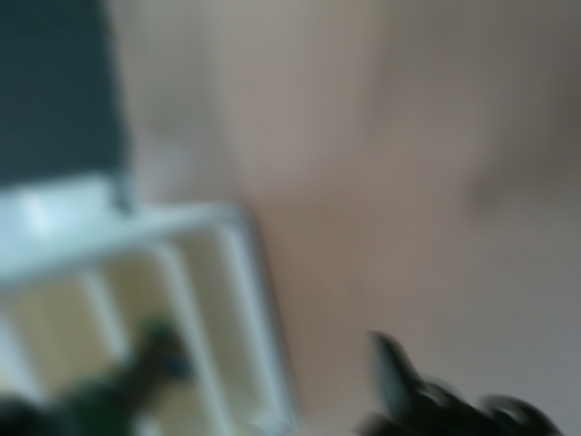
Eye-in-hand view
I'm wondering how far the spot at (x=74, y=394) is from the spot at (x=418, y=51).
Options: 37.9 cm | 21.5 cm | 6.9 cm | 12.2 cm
21.5 cm

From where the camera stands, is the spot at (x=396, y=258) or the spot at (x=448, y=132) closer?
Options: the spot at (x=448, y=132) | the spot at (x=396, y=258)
the spot at (x=448, y=132)

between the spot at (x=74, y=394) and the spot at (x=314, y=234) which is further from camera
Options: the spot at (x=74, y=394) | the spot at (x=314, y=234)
the spot at (x=314, y=234)

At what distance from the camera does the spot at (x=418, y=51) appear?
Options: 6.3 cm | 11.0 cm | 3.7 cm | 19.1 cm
19.1 cm

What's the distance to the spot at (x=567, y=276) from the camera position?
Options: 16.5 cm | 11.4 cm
16.5 cm

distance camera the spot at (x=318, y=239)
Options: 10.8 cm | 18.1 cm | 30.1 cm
30.1 cm

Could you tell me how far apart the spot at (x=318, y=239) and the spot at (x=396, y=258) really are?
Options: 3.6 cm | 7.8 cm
7.8 cm

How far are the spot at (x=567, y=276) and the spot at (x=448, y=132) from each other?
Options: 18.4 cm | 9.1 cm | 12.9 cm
9.1 cm

